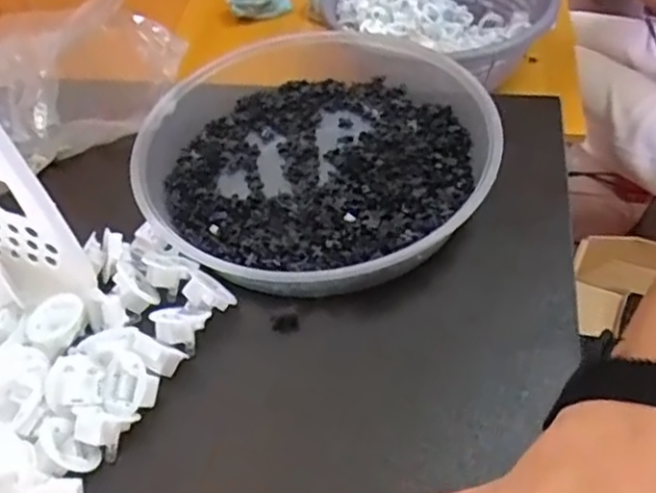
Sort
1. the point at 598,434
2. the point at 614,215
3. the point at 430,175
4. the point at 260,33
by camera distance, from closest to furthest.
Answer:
1. the point at 598,434
2. the point at 430,175
3. the point at 260,33
4. the point at 614,215

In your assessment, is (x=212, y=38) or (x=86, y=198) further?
(x=212, y=38)

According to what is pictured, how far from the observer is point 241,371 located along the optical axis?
417 mm

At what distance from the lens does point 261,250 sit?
0.42m

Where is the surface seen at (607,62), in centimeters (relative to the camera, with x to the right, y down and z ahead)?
(41.2, -27.1, 101.5)

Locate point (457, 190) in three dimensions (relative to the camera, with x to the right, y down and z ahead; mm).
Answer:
(81, -35, 430)

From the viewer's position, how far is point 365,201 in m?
0.43

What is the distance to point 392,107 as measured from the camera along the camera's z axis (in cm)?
50.7

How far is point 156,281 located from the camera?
0.41 m

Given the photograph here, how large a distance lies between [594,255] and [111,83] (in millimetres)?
620

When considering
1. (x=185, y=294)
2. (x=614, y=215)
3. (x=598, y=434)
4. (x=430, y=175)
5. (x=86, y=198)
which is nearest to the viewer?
(x=598, y=434)

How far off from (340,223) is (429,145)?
3.67 inches

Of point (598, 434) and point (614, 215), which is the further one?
point (614, 215)

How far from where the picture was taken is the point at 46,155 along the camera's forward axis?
50.5 centimetres

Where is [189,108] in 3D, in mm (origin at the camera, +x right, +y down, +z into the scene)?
(-106, -105, 524)

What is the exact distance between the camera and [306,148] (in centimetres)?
48.3

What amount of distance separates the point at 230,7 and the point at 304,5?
120mm

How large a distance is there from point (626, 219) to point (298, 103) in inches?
48.17

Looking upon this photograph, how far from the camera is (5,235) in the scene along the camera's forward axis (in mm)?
398

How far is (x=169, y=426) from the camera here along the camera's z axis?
37.4 centimetres

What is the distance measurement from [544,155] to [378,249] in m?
0.14

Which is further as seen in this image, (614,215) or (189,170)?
(614,215)

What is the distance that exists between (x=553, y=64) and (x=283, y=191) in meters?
0.69
